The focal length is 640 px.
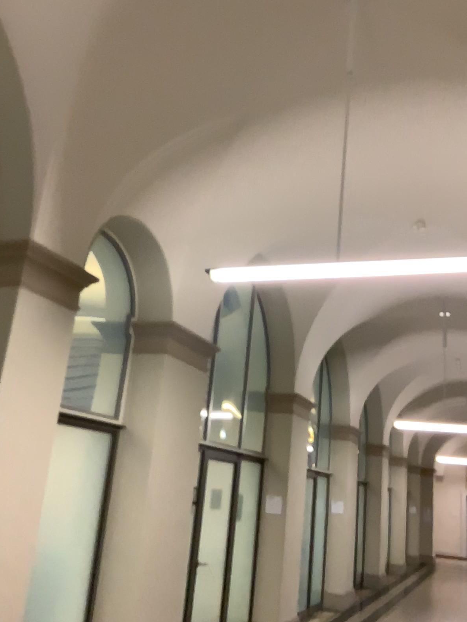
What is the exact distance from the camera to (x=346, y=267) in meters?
3.42

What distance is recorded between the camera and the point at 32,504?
3.59 m

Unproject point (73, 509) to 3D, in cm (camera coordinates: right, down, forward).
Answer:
(-117, 146, 470)

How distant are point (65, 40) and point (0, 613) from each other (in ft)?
10.3

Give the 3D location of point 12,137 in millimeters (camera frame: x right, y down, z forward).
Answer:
(-1286, -1009, 3692)

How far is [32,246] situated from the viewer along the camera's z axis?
12.2 ft

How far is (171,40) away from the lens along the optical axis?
3856 mm

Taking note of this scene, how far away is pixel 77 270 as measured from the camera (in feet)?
13.2

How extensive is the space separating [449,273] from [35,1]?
8.69 ft

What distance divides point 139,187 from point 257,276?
1.44m

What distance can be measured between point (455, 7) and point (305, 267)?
71.9 inches

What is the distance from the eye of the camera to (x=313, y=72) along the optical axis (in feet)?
14.7

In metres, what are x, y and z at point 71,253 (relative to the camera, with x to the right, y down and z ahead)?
(-1.01, -0.36, 3.97)

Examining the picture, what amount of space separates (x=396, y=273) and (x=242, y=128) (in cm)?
207

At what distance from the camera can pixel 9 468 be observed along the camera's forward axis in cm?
352

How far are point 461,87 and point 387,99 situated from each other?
56 centimetres

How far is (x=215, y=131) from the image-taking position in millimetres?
4735

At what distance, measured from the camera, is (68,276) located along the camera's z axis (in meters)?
3.95
